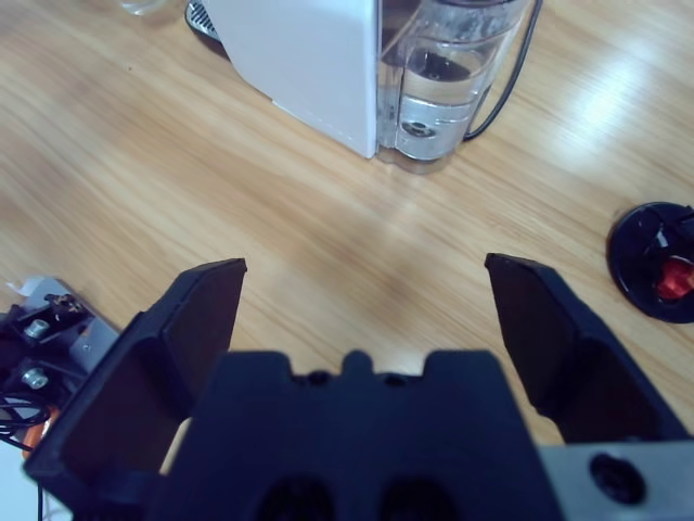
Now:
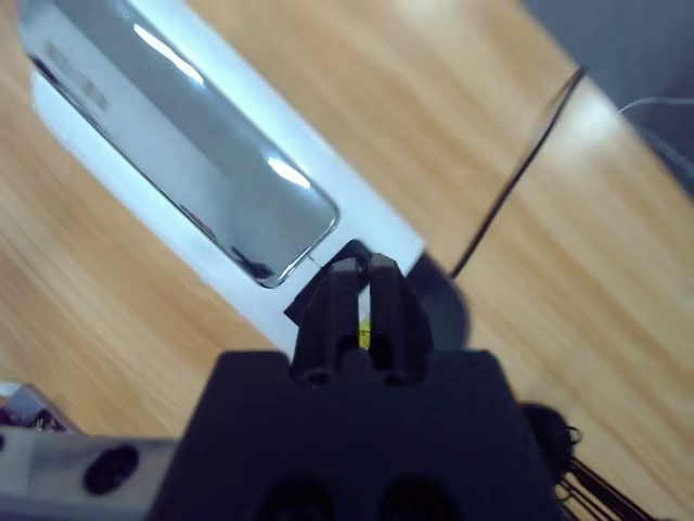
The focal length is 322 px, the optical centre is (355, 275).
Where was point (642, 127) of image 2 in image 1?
hidden
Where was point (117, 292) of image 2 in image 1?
[152, 165]
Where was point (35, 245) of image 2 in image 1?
[72, 139]
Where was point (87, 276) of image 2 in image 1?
[122, 156]
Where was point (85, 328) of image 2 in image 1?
[119, 206]
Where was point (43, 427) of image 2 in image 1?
[66, 304]
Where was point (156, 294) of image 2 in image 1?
[192, 160]
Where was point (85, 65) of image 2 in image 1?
out of view
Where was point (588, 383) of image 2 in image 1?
out of view
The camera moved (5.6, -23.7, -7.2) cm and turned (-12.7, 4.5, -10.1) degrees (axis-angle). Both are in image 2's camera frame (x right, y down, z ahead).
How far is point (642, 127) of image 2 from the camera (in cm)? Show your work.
Same point in image 1: hidden, so can't triangulate
Depth by eye ≈ 113.7 cm
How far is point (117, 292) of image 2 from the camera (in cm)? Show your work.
Same point in image 1: (152, 165)
Lens distortion: small
With the camera's turn undone = (152, 165) rotated by (12.7, -4.5, 10.1) degrees = (119, 23)
Disparity in y = 23 - 292 = -269 px
Pixels from centre = 23 - 275 = -252 px
Depth = (focal length · move down - pixels from centre · move ahead) / disparity = (322 · (-23.7) - (-252) · (-7.2)) / (-269) = (-7631.4 - 1814.4) / (-269) = -9445.8 / (-269) = 35.1 cm
